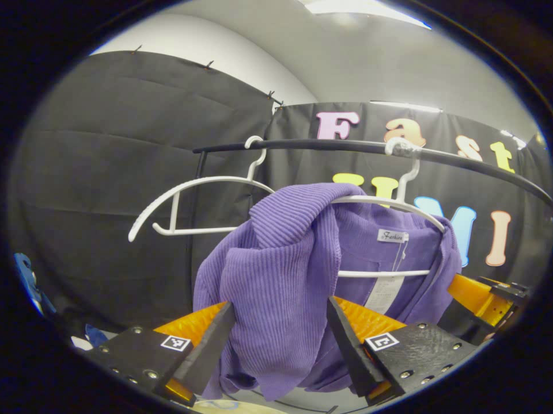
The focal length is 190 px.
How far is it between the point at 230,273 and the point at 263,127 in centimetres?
122.7

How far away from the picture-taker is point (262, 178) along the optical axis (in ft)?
3.600

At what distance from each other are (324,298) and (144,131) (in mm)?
993

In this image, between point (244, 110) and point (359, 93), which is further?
point (359, 93)

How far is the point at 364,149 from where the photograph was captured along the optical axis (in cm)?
22.2

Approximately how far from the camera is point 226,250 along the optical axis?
160mm

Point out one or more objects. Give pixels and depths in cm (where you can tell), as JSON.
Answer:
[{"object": "empty white hanger", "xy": [175, 211]}, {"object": "purple ribbed cardigan", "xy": [281, 270], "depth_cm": 12.8}, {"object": "black rail", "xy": [344, 146], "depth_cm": 23.8}]

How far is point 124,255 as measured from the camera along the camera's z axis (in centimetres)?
66.4

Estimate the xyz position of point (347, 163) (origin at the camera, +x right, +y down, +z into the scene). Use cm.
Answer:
(37.2, -26.3, 88.8)

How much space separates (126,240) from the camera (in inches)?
26.39

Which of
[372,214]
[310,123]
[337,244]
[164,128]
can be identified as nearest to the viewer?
[337,244]

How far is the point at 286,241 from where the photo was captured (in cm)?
13.0

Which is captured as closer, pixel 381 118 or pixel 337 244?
pixel 337 244

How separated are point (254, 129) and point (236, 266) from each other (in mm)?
1170

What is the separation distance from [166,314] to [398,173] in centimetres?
162.5

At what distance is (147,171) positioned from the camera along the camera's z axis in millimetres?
705

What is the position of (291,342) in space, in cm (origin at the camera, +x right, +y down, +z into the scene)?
(1.5, 15.0, 13.1)

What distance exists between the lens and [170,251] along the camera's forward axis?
2.765ft
